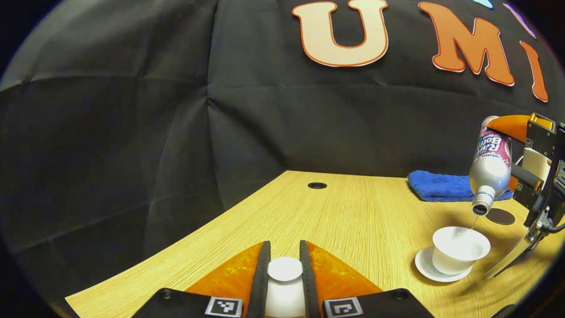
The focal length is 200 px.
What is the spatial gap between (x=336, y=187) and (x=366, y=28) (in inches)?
22.89

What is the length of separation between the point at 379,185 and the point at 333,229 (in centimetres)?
29.8

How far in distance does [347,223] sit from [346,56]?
1.769ft

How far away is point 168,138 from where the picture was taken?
1.670ft

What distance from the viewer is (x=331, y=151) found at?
0.642 meters

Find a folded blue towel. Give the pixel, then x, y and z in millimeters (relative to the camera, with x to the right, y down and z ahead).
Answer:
[440,185], at (430, 78, 417)

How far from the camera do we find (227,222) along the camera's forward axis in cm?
36.1

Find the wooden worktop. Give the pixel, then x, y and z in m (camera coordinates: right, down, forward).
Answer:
[356, 215], at (0.152, 0.132, 0.380)

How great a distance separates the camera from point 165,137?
0.496 metres

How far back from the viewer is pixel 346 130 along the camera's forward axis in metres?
0.606

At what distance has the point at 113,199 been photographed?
0.345 m

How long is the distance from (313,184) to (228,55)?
574mm

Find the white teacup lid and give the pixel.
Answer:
[284,293]

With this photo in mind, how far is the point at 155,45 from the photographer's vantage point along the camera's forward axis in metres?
0.385

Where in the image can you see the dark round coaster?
[501, 216]

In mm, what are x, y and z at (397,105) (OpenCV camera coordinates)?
(355, -189, 530)

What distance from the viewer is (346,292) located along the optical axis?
0.074 meters

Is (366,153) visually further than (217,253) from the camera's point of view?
Yes

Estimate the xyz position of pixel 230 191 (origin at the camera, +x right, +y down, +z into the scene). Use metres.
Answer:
(-0.203, 0.144, 0.758)

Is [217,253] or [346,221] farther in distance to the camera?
[346,221]

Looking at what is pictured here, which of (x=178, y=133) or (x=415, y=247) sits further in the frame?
(x=178, y=133)

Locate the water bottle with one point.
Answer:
(489,162)
